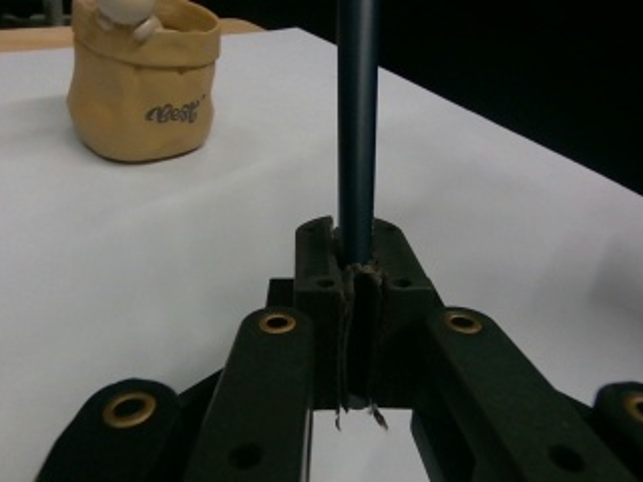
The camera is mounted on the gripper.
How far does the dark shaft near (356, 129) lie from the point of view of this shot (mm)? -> 76 millimetres
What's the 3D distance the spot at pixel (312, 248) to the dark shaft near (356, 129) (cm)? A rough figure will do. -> 3 centimetres
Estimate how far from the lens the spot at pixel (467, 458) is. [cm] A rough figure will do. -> 6 centimetres
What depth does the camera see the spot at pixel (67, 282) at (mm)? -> 181 millimetres
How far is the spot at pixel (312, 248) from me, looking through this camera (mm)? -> 93 millimetres
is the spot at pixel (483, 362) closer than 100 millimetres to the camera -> Yes
